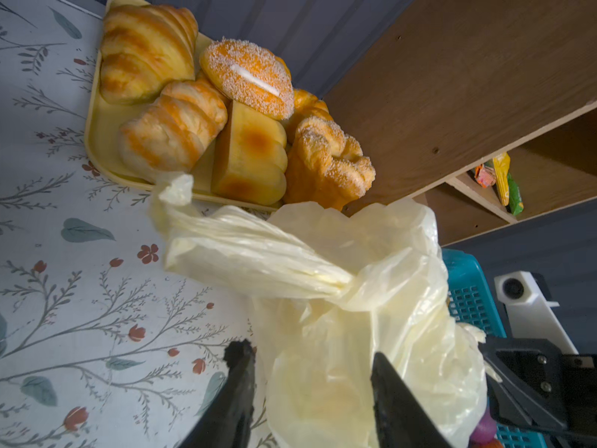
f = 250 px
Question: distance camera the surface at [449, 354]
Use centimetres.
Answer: 12.8

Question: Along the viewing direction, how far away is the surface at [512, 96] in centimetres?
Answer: 24.1

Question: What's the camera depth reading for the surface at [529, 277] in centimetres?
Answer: 26.1

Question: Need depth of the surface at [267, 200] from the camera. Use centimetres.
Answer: 29.0

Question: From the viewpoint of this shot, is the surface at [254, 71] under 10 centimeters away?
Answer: No.

